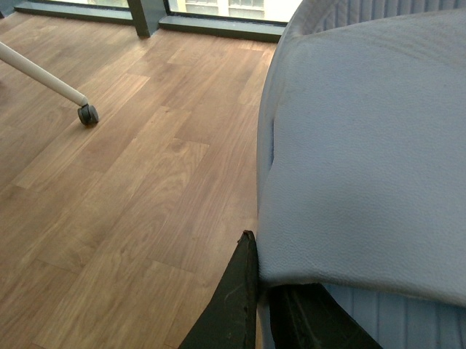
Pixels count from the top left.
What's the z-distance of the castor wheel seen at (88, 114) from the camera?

Looks like 84.1 centimeters.

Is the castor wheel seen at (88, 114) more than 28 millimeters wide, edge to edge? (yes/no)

yes

